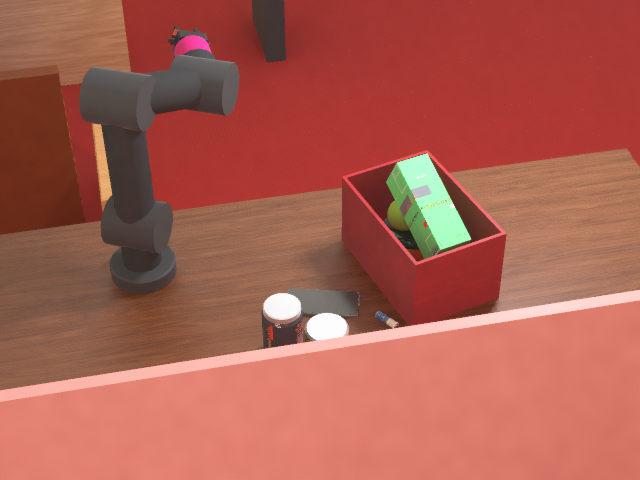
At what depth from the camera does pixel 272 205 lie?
104.02 inches

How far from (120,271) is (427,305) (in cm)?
62.3

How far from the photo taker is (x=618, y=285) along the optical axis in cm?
243.8

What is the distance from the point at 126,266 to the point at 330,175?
5.261ft

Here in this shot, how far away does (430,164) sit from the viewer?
2341 mm

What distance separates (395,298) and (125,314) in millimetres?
536

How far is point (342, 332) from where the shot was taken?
229.5 cm

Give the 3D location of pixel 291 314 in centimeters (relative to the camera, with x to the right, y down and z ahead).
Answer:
(-5.2, 13.7, 221.0)

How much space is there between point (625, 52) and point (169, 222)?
2632mm

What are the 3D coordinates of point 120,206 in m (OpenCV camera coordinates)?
(-0.385, -0.065, 2.323)

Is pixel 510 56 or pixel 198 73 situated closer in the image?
pixel 198 73

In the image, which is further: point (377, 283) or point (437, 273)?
point (377, 283)

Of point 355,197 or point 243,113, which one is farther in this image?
point 243,113

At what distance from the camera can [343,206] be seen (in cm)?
248.3

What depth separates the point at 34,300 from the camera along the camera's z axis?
2421mm

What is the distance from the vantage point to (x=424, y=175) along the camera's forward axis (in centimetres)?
232.7

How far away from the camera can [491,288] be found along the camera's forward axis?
2384 millimetres

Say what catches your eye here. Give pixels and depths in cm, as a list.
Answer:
- phone [327,302]: 239.7 cm
- can [325,327]: 230.6 cm
